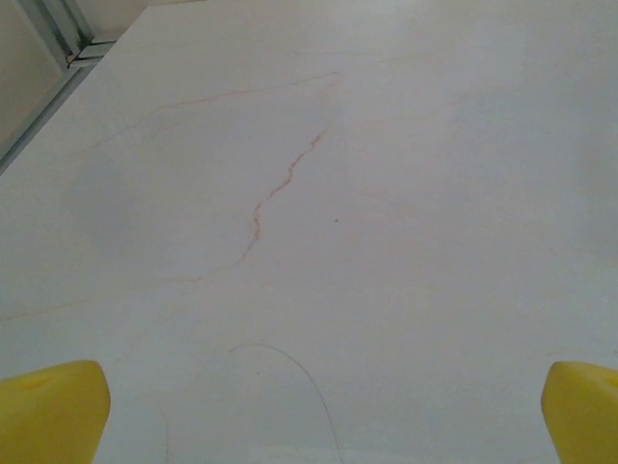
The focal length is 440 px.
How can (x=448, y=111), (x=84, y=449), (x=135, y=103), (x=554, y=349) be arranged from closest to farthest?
1. (x=84, y=449)
2. (x=554, y=349)
3. (x=448, y=111)
4. (x=135, y=103)

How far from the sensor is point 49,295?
0.210 m

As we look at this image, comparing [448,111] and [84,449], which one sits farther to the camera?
[448,111]

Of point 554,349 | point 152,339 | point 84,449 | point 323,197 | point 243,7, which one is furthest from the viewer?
point 243,7

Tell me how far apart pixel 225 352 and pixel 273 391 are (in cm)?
2.6

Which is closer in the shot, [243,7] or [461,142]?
[461,142]

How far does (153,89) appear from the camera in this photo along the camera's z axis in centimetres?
32.8

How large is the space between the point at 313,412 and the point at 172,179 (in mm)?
158

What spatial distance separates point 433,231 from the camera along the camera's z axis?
0.199 meters

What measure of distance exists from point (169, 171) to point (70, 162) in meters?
0.075

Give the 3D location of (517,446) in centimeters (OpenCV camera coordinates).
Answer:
(6.6, 6.8, 13.8)

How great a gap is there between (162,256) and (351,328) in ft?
0.331

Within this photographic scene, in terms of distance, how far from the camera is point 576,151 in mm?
218

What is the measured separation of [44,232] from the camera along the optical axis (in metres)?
0.241

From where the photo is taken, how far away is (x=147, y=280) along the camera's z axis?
0.207m

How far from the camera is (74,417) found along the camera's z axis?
0.085 m

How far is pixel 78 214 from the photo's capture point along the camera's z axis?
24.6 cm

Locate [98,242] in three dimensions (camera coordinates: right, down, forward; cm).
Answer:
(-11.0, 0.5, 22.9)

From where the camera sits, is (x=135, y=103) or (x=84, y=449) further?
(x=135, y=103)

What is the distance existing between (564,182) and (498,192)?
32 mm

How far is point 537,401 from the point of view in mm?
146

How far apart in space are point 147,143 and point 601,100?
0.275 meters

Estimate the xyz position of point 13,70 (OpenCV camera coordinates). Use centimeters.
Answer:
(-27.3, -14.9, 40.1)
